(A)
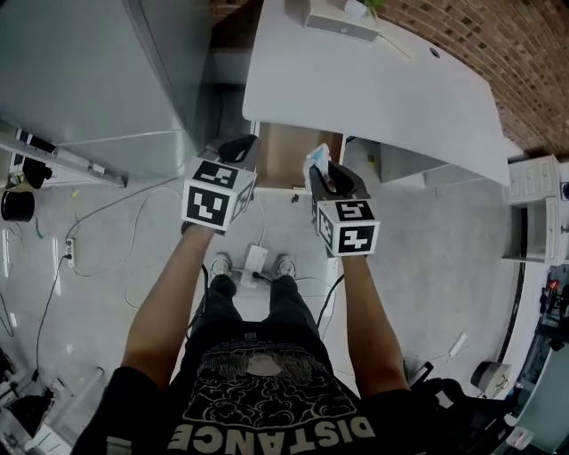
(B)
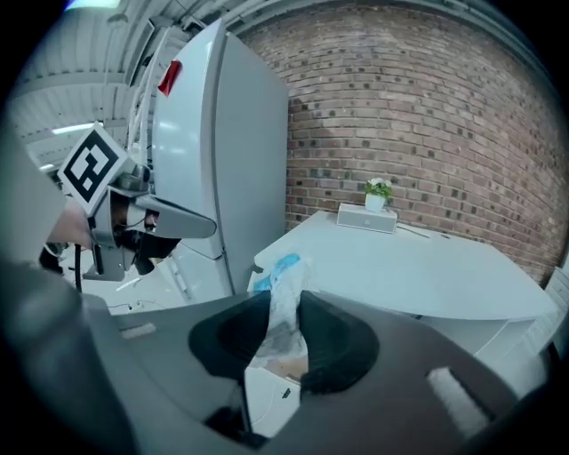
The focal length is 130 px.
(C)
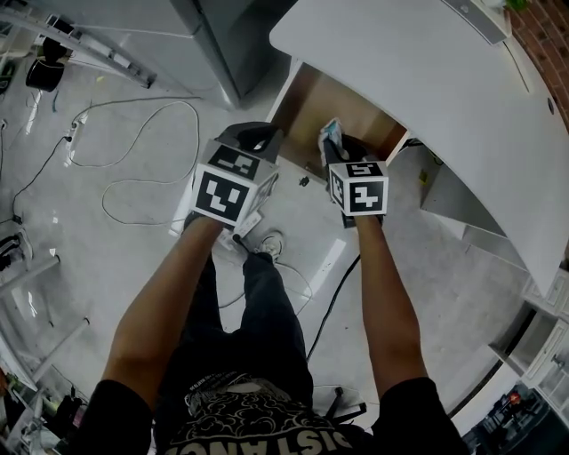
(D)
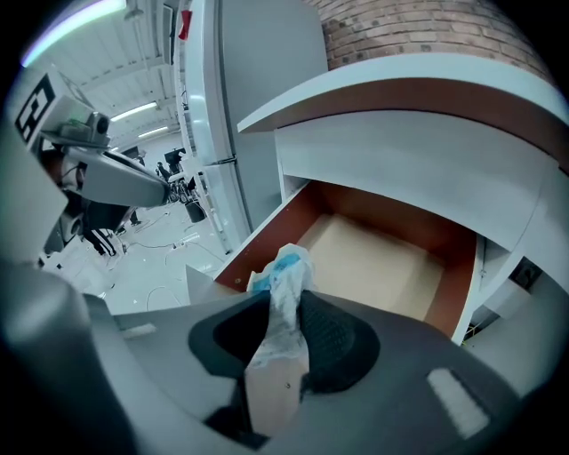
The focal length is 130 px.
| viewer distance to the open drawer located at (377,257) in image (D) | 20.1 cm |
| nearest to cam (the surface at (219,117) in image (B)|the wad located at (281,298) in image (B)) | the wad located at (281,298) in image (B) |
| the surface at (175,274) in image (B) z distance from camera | 68.9 cm |
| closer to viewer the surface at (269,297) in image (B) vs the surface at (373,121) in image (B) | the surface at (269,297) in image (B) |
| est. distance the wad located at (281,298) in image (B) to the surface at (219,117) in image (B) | 46.1 cm |
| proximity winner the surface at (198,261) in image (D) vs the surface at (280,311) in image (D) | the surface at (280,311) in image (D) |
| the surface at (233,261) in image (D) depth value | 21.5 cm |
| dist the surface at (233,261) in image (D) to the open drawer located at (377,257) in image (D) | 24.5 cm |
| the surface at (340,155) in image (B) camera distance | 65.1 cm |
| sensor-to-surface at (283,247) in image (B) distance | 37.2 cm |
